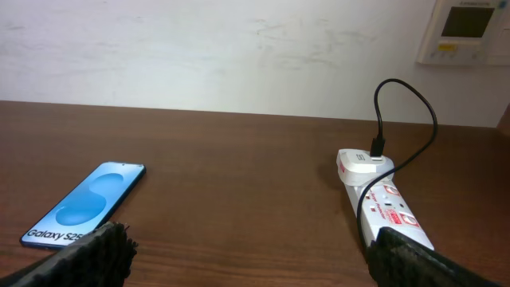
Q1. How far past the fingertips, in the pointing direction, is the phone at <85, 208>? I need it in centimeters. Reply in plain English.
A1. The approach-axis offset between the TCP and the phone at <85, 208> is 18.7 cm.

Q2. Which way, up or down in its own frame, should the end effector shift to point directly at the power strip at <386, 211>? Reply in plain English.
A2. In the tool frame, pointing straight at the power strip at <386, 211> requires the gripper to move down.

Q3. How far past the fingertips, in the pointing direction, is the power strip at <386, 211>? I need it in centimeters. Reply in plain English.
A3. The approach-axis offset between the TCP and the power strip at <386, 211> is 18.0 cm.

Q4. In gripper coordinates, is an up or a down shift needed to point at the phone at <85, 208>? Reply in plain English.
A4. To aim directly at the phone at <85, 208>, the end effector must shift, in its own frame, down.

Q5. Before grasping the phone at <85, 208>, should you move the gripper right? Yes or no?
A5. no

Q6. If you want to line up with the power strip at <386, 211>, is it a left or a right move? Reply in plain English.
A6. Measured against the claw, the power strip at <386, 211> lies right.

